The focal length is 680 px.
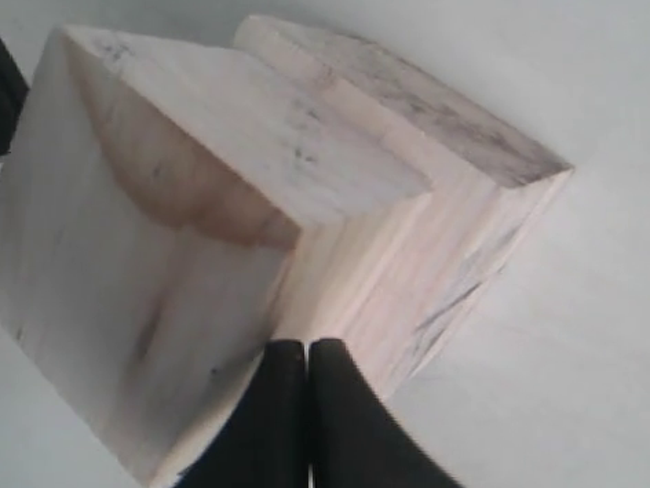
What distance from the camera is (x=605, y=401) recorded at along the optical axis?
0.725 feet

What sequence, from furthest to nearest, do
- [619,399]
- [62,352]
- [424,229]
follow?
[619,399] → [424,229] → [62,352]

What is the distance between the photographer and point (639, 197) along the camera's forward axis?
0.206 meters

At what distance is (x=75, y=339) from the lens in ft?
0.411

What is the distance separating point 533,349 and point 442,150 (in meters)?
0.104

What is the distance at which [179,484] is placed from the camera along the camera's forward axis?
77 millimetres

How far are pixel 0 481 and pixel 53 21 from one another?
0.252m

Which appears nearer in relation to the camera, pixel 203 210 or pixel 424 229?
pixel 203 210

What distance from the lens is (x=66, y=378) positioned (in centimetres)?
12.7

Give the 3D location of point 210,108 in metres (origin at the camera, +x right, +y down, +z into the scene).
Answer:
(-0.021, -0.025, 0.123)

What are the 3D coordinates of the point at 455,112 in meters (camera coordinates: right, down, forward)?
(0.037, -0.037, 0.193)

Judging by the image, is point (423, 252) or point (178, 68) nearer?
point (178, 68)

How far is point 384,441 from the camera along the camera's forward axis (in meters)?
0.085

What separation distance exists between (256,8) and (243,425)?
20.3 cm

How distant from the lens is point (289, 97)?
6.04 inches

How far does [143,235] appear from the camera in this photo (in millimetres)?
114

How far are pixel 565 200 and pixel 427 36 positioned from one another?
0.070 metres

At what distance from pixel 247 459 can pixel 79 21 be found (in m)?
0.274

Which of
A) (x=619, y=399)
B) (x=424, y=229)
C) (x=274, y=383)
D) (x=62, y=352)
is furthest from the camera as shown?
(x=619, y=399)

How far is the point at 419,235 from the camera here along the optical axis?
0.507 ft

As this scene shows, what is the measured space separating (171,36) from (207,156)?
192mm

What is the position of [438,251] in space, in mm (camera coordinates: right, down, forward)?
(26, 2, 155)

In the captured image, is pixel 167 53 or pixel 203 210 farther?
pixel 167 53
